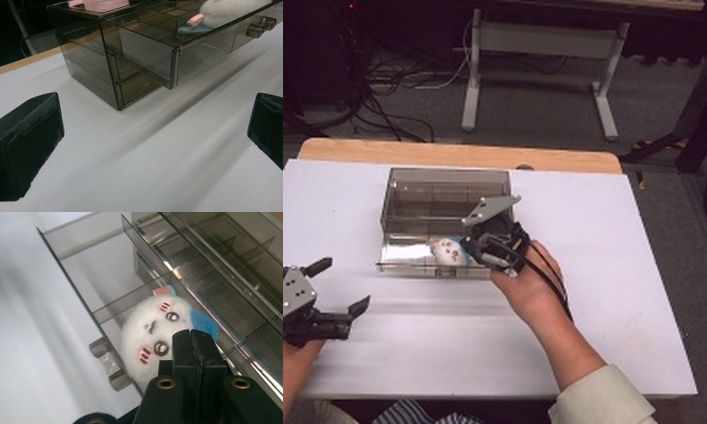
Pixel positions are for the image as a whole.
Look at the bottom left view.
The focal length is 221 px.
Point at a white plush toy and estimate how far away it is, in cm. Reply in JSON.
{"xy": [154, 338], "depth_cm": 11.8}
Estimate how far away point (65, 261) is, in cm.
27.0
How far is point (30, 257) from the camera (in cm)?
26.7
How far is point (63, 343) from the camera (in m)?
0.223
